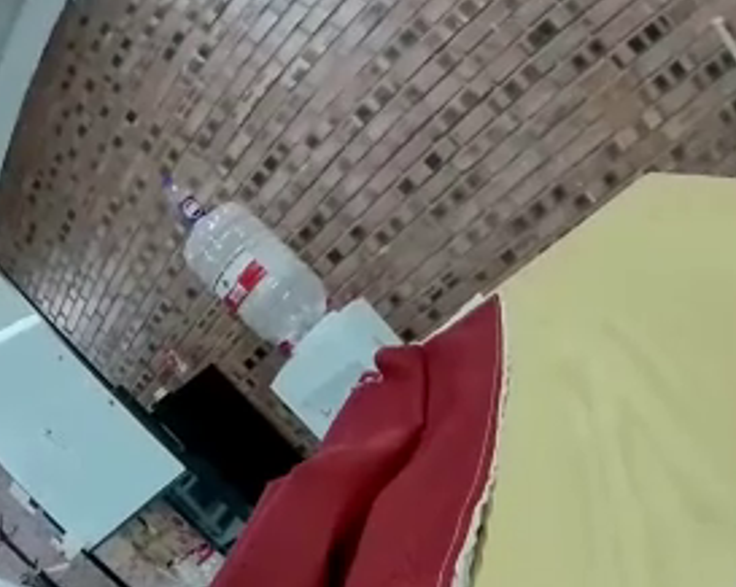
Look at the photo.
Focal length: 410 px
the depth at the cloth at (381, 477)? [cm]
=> 30.3 cm
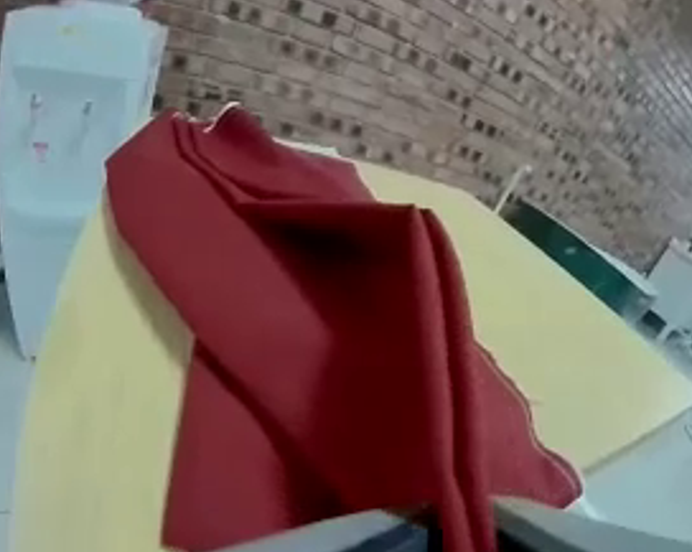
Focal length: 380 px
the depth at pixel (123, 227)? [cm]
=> 26.7 cm
